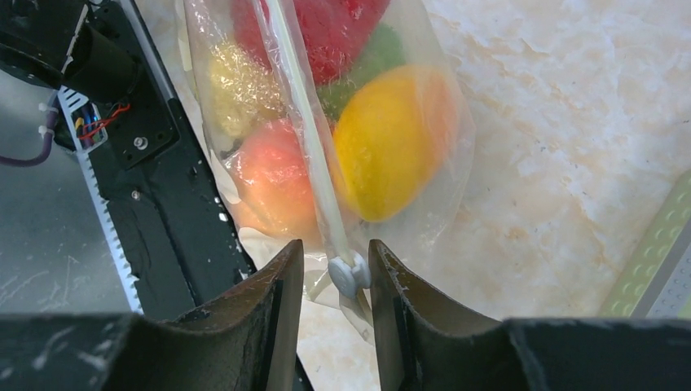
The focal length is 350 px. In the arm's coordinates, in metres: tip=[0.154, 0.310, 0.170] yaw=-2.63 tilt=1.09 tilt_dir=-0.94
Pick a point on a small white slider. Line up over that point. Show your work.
Small white slider: at (349, 275)
Going straight down, the gripper lands at: (336, 246)
Offset right in the picture ≈ 0.010 m
Offset up in the picture ≈ -0.011 m
Picture right, in the arm's axes = (cos(yaw), sin(yaw)) = (cos(-2.63), sin(-2.63)) = (-0.872, -0.490)
Picture up, in the arm's axes = (-sin(yaw), cos(yaw)) = (0.490, -0.872)
Move = offset right × picture right + offset up × picture up = 0.010 × (-0.872, -0.490) + (-0.011) × (0.490, -0.872) = (-0.014, 0.005) m
Target = tip + move = (0.154, 0.310) + (-0.014, 0.005) = (0.140, 0.315) m
Distance to move = √((-0.014)² + 0.005²) = 0.015 m
Lined up before moving (within 0.02 m)? 0.015 < 0.02, so yes
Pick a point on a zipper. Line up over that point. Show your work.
Zipper: at (301, 107)
Going straight down, the gripper lands at: (336, 246)
Offset right in the picture ≈ -0.005 m
Offset up in the picture ≈ 0.046 m
Picture right, in the arm's axes = (cos(yaw), sin(yaw)) = (cos(-2.63), sin(-2.63)) = (-0.872, -0.490)
Picture up, in the arm's axes = (-sin(yaw), cos(yaw)) = (0.490, -0.872)
Move = offset right × picture right + offset up × picture up = -0.005 × (-0.872, -0.490) + 0.046 × (0.490, -0.872) = (0.027, -0.038) m
Target = tip + move = (0.154, 0.310) + (0.027, -0.038) = (0.181, 0.272) m
Distance to move = √(0.027² + (-0.038)²) = 0.047 m
Lined up before moving (within 0.02 m)? 0.047 ≥ 0.02, so no
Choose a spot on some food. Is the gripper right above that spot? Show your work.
Food: at (387, 150)
Going straight down, the gripper lands at: (336, 246)
Offset right in the picture ≈ 0.021 m
Offset up in the picture ≈ 0.046 m
Picture right, in the arm's axes = (cos(yaw), sin(yaw)) = (cos(-2.63), sin(-2.63)) = (-0.872, -0.490)
Picture up, in the arm's axes = (-sin(yaw), cos(yaw)) = (0.490, -0.872)
Move = offset right × picture right + offset up × picture up = 0.021 × (-0.872, -0.490) + 0.046 × (0.490, -0.872) = (0.004, -0.050) m
Target = tip + move = (0.154, 0.310) + (0.004, -0.050) = (0.158, 0.260) m
Distance to move = √(0.004² + (-0.050)²) = 0.050 m
Lined up (within 0.02 m)? 0.050 ≥ 0.02, so no
